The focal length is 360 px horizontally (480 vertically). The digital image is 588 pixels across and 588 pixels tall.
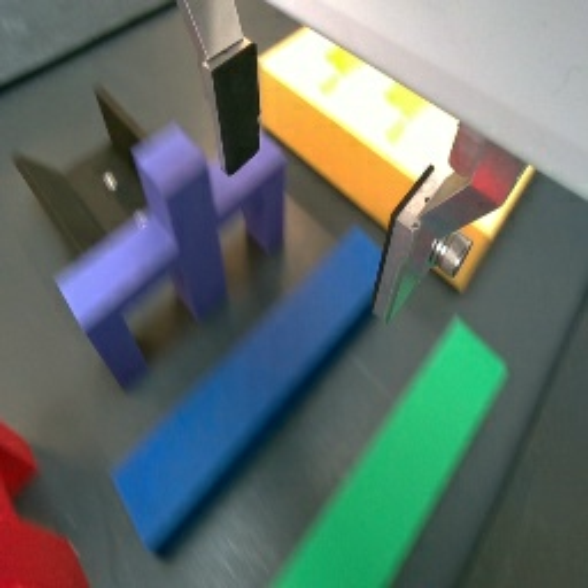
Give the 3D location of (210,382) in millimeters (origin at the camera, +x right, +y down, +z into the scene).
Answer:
(-46, 39, 212)

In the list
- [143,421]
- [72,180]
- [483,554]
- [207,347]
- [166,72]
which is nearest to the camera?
[483,554]

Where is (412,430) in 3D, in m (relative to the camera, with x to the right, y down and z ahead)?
(0.071, 0.058, 0.203)

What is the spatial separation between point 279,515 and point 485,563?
116 mm

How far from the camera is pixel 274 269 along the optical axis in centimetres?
29.6

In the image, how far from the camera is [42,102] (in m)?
0.389

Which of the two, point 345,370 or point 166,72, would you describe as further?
point 166,72

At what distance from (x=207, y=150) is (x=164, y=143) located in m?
0.158

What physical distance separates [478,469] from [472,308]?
0.316ft

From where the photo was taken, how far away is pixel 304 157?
35.0cm

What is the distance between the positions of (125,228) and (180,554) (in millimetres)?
200

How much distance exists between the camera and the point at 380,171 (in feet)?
0.953

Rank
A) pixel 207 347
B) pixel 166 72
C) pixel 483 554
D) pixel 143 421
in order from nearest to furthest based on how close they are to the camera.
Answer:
pixel 483 554 → pixel 143 421 → pixel 207 347 → pixel 166 72

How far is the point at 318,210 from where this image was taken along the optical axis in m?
0.327

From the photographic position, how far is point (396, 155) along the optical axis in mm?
280

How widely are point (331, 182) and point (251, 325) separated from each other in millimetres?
135

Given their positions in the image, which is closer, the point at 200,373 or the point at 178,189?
the point at 178,189

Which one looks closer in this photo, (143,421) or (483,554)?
(483,554)

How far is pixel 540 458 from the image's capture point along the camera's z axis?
216 mm

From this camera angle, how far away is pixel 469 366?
0.221 meters

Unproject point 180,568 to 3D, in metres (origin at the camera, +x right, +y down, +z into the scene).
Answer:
(-0.061, 0.117, 0.202)

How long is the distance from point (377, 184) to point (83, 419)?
10.13 inches

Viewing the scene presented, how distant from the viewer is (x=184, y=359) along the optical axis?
0.851ft
